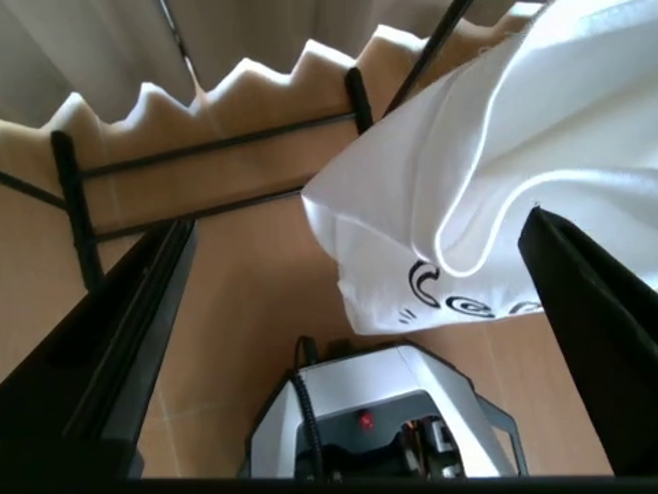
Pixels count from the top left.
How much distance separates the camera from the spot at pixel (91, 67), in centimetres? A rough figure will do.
~91 cm.
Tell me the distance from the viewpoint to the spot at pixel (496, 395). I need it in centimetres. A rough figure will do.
~114 cm.
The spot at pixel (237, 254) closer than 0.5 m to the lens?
No.
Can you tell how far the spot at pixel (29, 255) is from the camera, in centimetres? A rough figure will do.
~108 cm.
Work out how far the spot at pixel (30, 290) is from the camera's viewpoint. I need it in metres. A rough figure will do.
~1.07 m.
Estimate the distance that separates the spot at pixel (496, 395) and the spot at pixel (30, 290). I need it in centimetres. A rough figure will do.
~120 cm.
